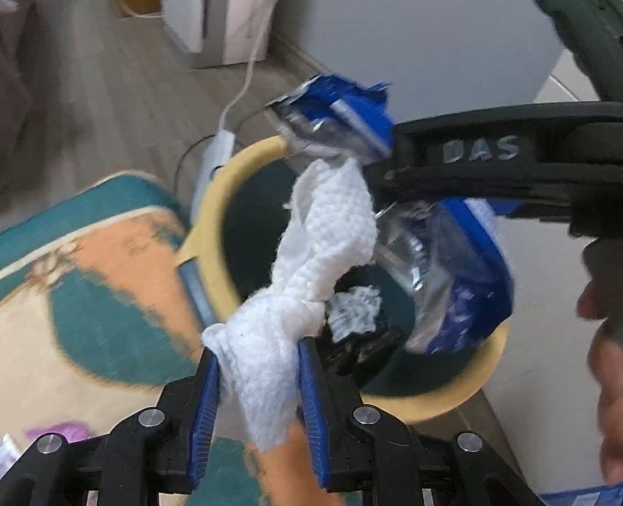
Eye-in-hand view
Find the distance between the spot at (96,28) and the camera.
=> The camera is 0.942 metres from the spot at (96,28).
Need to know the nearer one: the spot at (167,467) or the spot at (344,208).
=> It's the spot at (167,467).
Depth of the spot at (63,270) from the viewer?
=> Roughly 0.204 metres from the viewpoint.
